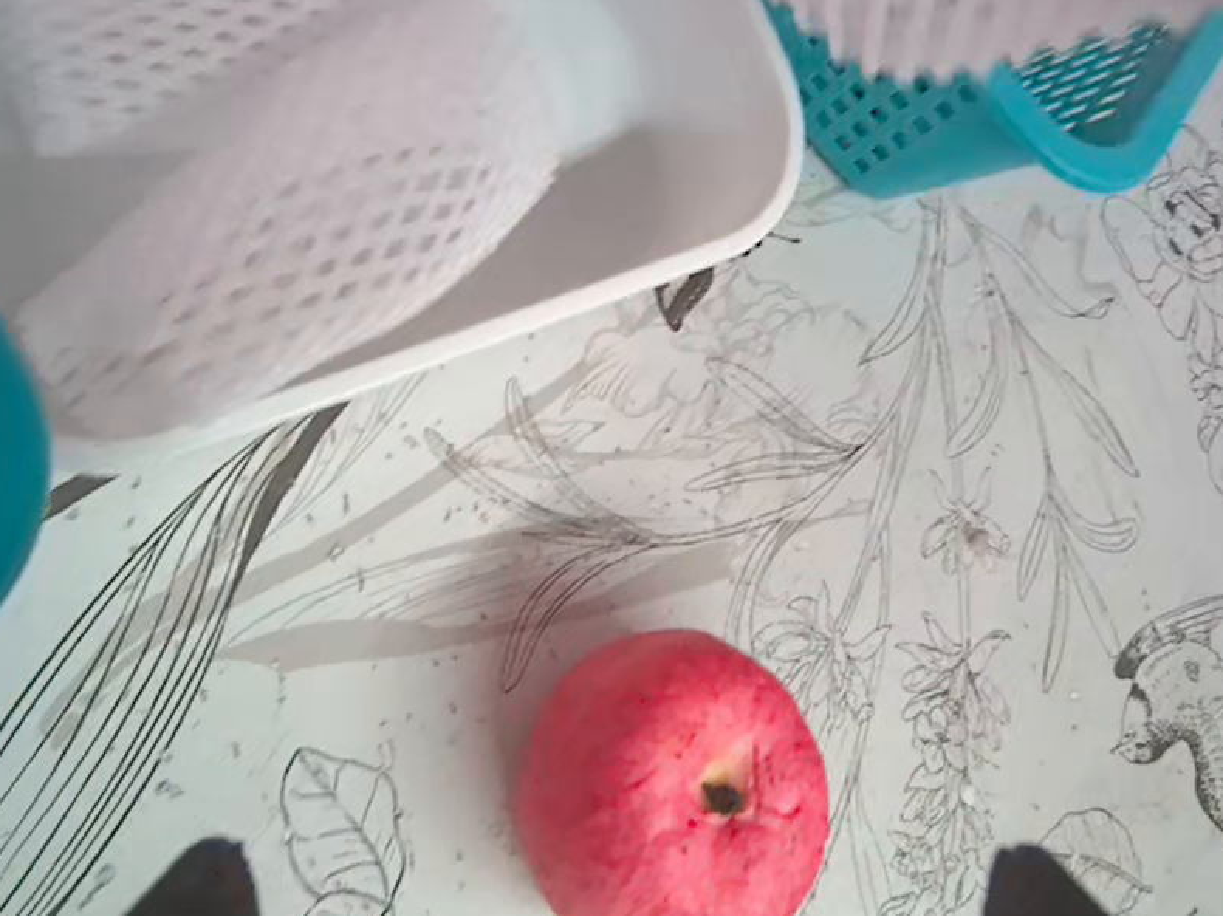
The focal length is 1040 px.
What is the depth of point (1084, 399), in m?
0.418
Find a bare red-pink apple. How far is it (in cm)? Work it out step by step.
Pixel: (671, 806)
Endpoints: (516, 797), (827, 797)
Size in pixels = 827 - 516 = 311 px
Actual size ≈ 7.5 cm
Depth = focal length · actual size / size in pixels = 1040 · 7.5 / 311 = 25.1 cm
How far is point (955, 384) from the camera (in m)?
0.393
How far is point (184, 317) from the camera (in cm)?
21.6
